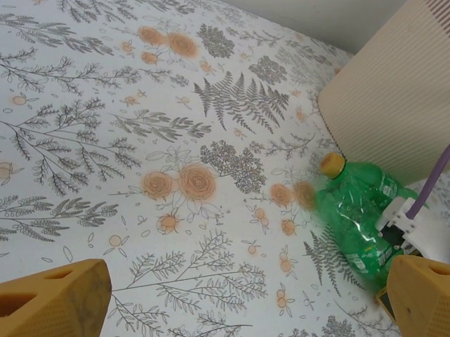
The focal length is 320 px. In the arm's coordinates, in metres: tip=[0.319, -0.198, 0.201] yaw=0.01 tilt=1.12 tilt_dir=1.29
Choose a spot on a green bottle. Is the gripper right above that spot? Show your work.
Green bottle: pixel (358, 220)
Spot straight below the gripper: (116, 330)
Offset right in the image ≈ 0.226 m
Offset up in the image ≈ 0.114 m
Image right, in the arm's axes = (cos(yaw), sin(yaw)) = (cos(0.01), sin(0.01)) = (1.000, 0.010)
Image up, in the arm's axes = (-sin(yaw), cos(yaw)) = (-0.010, 1.000)
Move = offset right × image right + offset up × image up = 0.226 × (1.000, 0.010) + 0.114 × (-0.010, 1.000) = (0.225, 0.116) m
Target = tip + move = (0.319, -0.198) + (0.225, 0.116) = (0.544, -0.082) m
Length of the move = √(0.225² + 0.116²) = 0.253 m
Lined up (within 0.02 m)? 0.253 ≥ 0.02, so no
